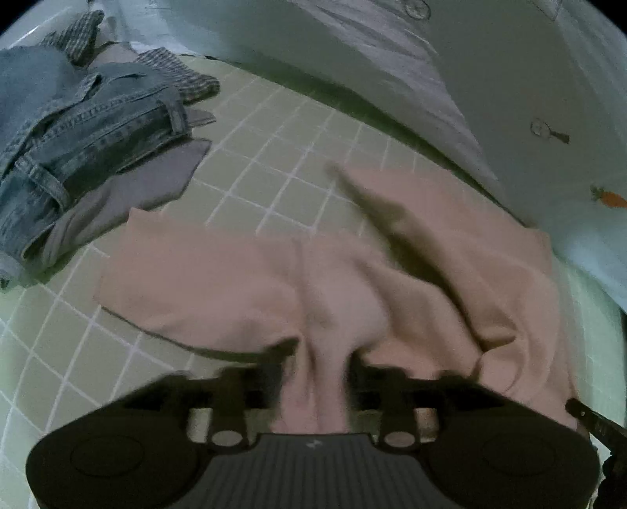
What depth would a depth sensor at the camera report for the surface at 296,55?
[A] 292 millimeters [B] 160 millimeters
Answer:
[A] 292 millimeters
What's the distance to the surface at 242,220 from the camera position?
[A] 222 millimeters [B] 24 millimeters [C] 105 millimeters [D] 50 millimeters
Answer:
[A] 222 millimeters
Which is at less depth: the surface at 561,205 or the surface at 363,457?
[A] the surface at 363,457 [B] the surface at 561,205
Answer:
[A] the surface at 363,457
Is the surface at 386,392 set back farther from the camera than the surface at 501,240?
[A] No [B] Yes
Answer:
[A] No
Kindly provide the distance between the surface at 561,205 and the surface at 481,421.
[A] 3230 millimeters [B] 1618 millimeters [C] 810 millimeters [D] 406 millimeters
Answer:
[D] 406 millimeters
